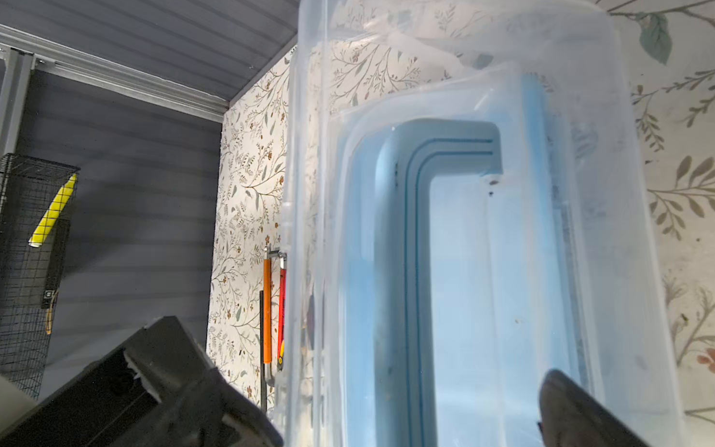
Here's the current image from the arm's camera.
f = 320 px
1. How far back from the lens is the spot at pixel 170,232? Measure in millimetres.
roughly 815 millimetres
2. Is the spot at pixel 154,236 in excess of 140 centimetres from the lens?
no
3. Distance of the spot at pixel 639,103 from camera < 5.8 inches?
no
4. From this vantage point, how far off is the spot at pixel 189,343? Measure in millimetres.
roughly 134 millimetres
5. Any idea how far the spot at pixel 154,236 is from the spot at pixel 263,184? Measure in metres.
roughly 0.339 metres
